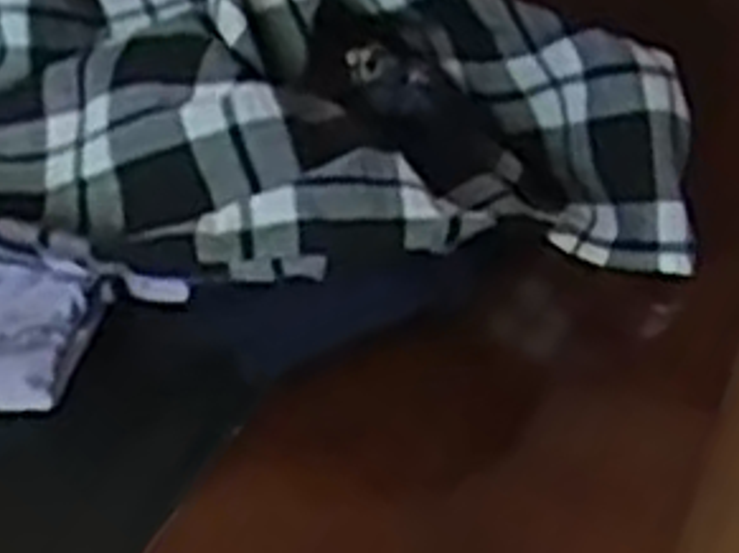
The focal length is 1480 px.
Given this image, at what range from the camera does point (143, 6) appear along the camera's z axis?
2.427 ft

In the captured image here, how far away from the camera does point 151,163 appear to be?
64.8 cm

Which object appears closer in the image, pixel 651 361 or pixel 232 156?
pixel 232 156

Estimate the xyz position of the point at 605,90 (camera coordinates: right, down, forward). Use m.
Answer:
(0.113, -0.089, 0.710)

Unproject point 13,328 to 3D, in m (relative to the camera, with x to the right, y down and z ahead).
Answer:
(-0.154, 0.023, 0.660)

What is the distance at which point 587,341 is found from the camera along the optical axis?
2.514ft

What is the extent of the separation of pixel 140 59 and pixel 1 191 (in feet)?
0.30

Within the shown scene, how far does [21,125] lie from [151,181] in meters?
0.08

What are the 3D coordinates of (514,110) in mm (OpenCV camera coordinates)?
(73, -84, 750)

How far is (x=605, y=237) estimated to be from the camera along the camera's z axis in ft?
2.38

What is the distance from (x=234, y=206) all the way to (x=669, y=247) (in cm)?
21.6

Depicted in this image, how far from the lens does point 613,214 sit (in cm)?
72.5

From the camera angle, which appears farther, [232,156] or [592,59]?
[592,59]

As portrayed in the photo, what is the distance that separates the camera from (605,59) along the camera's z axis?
0.71m

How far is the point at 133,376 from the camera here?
0.70 meters

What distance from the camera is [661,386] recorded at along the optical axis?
745mm

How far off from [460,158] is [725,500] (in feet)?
3.72

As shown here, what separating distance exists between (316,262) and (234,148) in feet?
0.21

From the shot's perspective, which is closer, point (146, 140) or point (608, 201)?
point (146, 140)

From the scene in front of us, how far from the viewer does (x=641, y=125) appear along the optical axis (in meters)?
0.70

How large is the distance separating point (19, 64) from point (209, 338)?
0.560 ft
